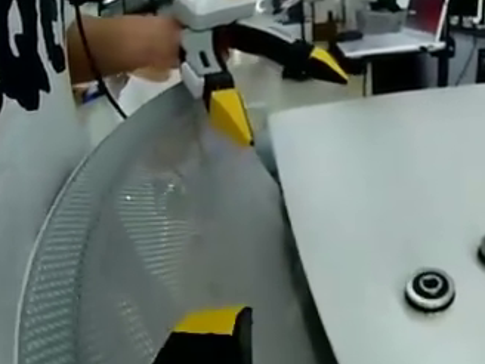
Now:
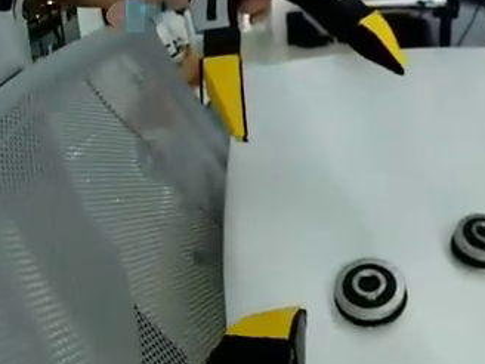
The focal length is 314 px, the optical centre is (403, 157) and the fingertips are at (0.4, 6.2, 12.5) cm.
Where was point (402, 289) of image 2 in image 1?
[452, 286]
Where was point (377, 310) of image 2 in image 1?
[436, 301]
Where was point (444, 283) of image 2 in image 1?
[476, 279]
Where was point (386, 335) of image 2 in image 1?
[442, 319]
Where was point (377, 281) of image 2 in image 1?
[436, 282]
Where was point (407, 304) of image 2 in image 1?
[455, 296]
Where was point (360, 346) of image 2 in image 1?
[424, 328]
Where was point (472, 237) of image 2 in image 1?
out of view
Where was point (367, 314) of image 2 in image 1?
[429, 303]
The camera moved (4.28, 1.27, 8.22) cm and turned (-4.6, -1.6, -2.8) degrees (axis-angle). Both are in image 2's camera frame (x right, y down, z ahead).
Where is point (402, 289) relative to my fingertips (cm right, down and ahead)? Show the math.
Match in image 1: (452, 286)
Lens distortion: small
With the camera's turn undone = (452, 286) rotated by (4.6, 1.6, 2.8) degrees = (454, 260)
Parallax in x = 454 − 402 = 52 px
Pixels from centre = 454 − 403 = 51 px
Depth = (focal length × move right − pixels from centre × move ahead) ÷ parallax = (314 × 4.28 − 51 × 8.22) ÷ 52 = (1343.92 − 419.22) ÷ 52 = 924.7 ÷ 52 = 17.8 cm
Right of the camera ≈ 0.0 cm
Down from the camera ≈ 7.9 cm
Offset = (right, down, depth) − fingertips = (0.0, 7.9, 17.8) − (0.4, 6.2, 12.5) = (-0.4, 1.7, 5.3) cm
Is that point where the fingertips would close? no
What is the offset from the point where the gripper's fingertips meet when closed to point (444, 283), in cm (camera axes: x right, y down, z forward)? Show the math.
Match in image 1: (476, 279)
Lens distortion: too large to triangulate
Depth ≈ 19.4 cm
Right of the camera ≈ 2.7 cm
Down from the camera ≈ 8.3 cm
Offset = (right, down, depth) − fingertips = (2.7, 8.3, 19.4) − (0.4, 6.2, 12.5) = (2.3, 2.1, 6.9) cm
Is that point where the fingertips would close? no
